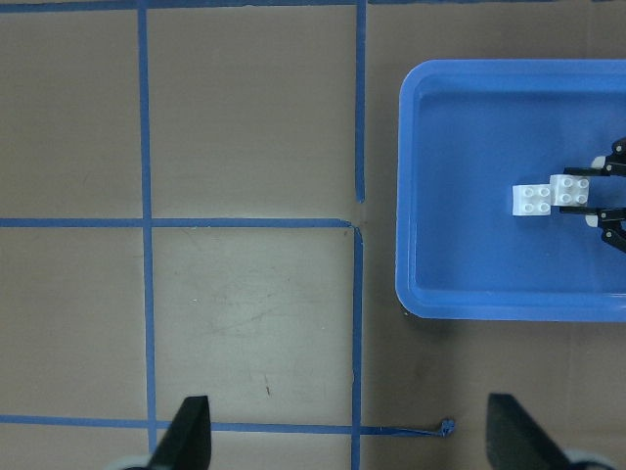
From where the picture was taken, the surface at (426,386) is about 20.5 in away.
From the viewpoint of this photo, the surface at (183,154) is 20.2 in away.
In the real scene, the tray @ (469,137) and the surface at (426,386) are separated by 11.1 in, point to point.
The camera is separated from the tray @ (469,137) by 19.4 in.
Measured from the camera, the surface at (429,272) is 20.0 in away.
